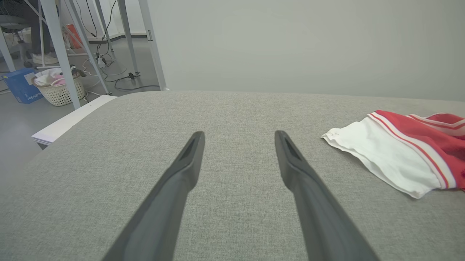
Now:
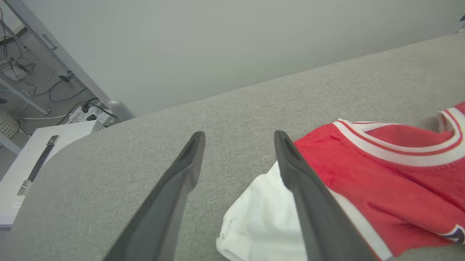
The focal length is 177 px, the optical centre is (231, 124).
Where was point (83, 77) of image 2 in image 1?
[156, 65]
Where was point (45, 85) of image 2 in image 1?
[115, 76]
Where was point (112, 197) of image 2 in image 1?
[158, 112]
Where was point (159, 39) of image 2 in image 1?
[216, 53]
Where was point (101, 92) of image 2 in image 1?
[162, 80]
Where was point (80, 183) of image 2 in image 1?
[140, 104]
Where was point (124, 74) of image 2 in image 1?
[183, 71]
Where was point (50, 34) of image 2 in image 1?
[152, 31]
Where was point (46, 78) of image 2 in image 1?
[117, 72]
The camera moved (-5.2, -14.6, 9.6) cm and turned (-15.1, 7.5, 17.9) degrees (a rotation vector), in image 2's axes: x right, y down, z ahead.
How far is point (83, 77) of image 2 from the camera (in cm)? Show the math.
Match in image 1: (156, 65)
Lens distortion: too large to triangulate
Estimated depth ≈ 44.8 cm
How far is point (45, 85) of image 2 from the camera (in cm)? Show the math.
Match in image 1: (115, 76)
Lens distortion: too large to triangulate
Estimated depth ≈ 113.0 cm
